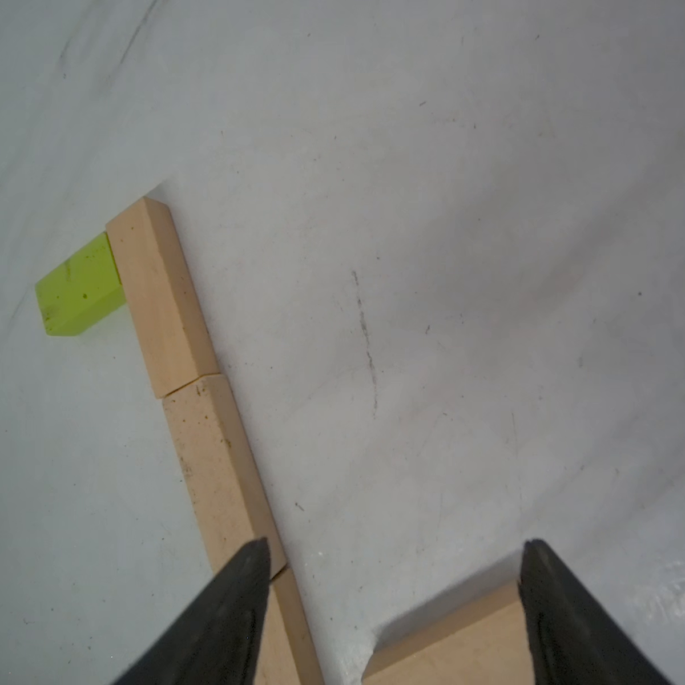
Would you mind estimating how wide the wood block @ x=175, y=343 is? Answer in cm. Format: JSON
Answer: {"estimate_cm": 3.2}
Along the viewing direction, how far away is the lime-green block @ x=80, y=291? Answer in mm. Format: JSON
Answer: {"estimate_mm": 200}
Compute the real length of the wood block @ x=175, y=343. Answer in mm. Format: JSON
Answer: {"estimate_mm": 87}
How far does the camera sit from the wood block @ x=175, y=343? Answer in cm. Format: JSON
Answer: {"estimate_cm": 17.9}
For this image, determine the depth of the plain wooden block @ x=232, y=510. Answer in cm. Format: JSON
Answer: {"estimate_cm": 16.8}
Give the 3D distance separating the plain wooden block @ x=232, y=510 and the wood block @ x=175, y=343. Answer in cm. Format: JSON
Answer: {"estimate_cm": 7.5}
